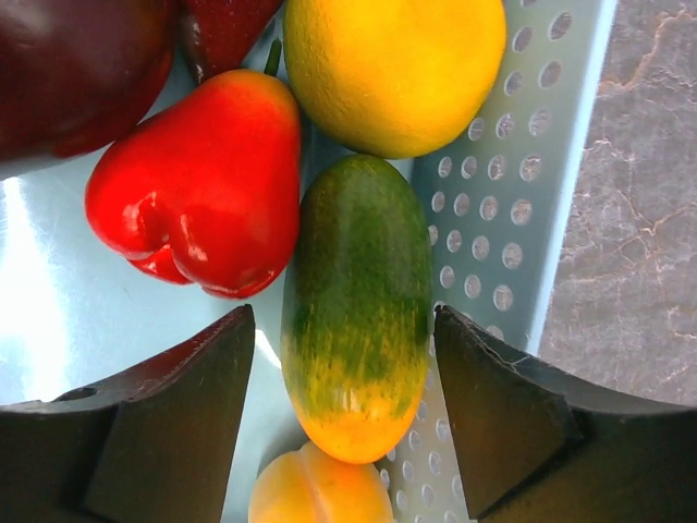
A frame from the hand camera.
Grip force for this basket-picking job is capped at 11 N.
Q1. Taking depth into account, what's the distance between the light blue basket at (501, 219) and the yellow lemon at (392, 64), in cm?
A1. about 6 cm

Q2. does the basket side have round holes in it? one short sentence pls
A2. Yes, the side of the basket has rows of round holes.

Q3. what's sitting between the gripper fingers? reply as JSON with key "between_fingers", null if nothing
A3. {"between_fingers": "oblong green-and-yellow item"}

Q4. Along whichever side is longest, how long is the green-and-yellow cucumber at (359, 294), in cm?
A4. about 11 cm

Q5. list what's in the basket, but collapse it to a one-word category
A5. Produce

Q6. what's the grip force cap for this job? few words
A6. 11 N max

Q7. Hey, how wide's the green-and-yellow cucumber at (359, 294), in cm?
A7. about 5 cm

